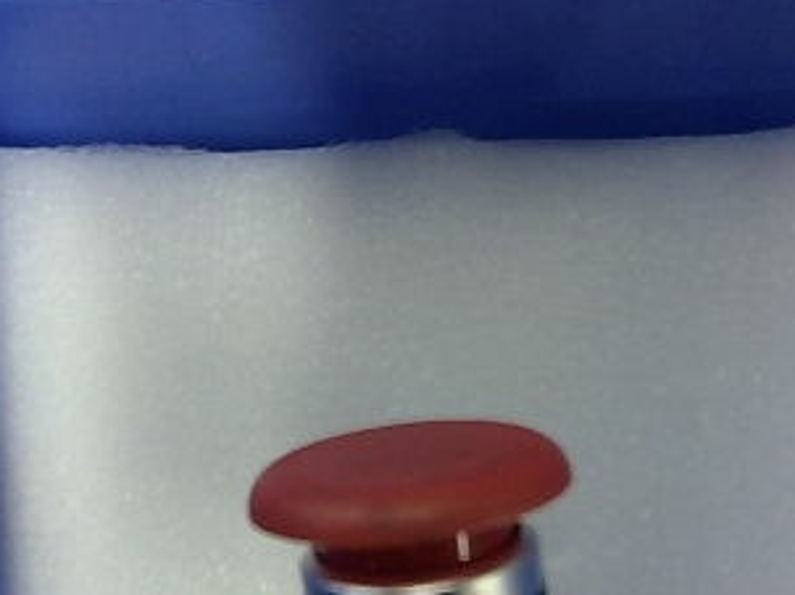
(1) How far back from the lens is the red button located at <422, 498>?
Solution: approx. 14.3 centimetres
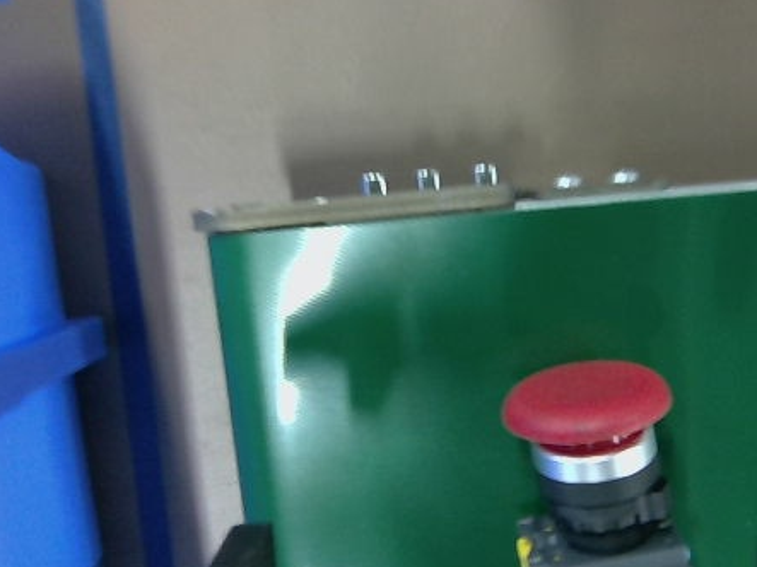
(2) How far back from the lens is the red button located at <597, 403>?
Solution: approx. 20.1 centimetres
